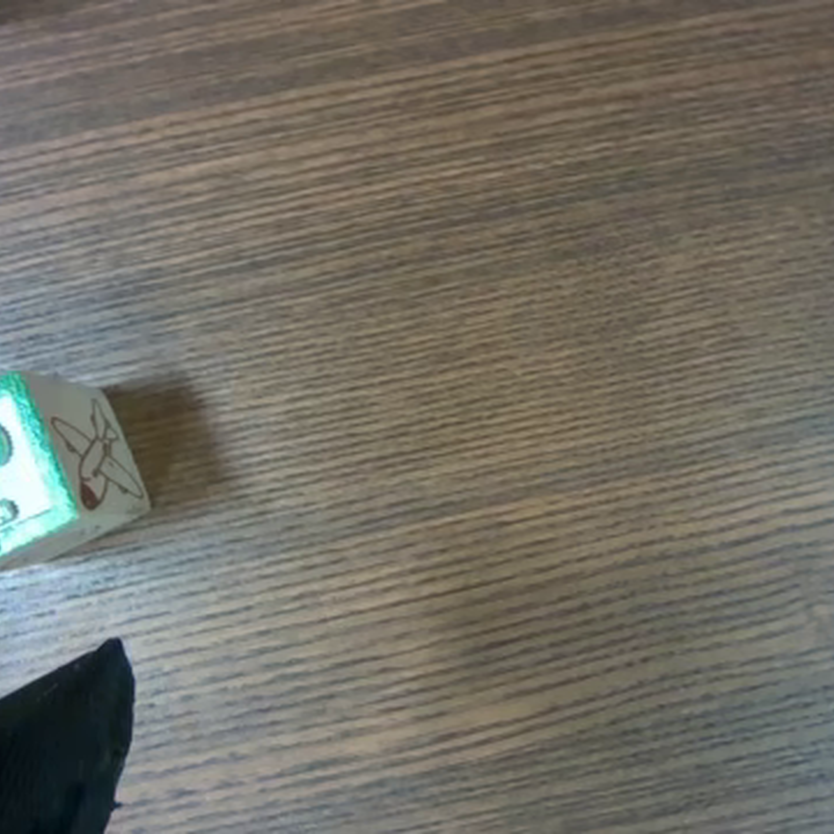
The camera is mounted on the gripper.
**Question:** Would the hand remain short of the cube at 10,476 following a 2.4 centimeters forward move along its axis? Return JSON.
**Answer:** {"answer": true}

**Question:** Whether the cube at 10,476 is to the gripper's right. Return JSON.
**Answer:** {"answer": false}

